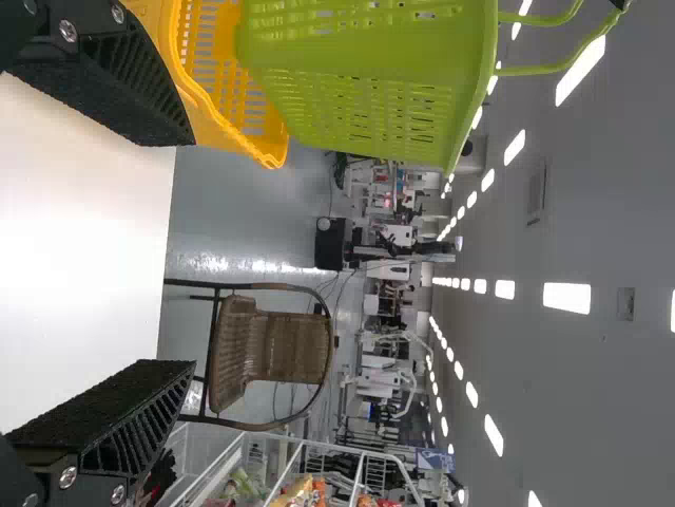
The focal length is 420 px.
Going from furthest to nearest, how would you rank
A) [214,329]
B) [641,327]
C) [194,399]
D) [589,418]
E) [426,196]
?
[426,196]
[589,418]
[641,327]
[194,399]
[214,329]

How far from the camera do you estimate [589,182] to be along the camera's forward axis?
13.134 feet

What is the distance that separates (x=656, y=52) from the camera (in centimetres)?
306.9

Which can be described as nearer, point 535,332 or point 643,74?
point 643,74

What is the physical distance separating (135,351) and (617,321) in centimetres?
370.5

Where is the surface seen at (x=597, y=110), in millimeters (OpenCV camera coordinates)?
(2432, -1343, 3924)

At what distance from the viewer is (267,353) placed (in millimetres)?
1852

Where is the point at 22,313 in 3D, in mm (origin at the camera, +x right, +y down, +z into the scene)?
(-308, 60, 397)

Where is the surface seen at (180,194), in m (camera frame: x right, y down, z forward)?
(-0.746, -0.260, 1.918)

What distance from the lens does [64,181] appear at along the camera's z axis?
0.429 meters

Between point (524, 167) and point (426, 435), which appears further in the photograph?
point (426, 435)

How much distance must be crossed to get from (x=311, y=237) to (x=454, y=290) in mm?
5054

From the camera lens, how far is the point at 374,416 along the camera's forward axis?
8009 mm

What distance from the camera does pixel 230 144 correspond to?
0.403m

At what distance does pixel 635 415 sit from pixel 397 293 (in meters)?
5.524

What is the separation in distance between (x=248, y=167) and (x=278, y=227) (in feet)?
2.500

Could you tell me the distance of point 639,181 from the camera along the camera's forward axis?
10.341 feet

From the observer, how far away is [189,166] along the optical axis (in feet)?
6.475

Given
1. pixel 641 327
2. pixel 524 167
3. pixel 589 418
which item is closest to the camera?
pixel 641 327

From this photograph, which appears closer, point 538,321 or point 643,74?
point 643,74

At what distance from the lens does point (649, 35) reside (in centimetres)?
318.4

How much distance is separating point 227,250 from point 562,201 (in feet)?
12.631

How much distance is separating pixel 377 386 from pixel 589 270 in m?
4.897
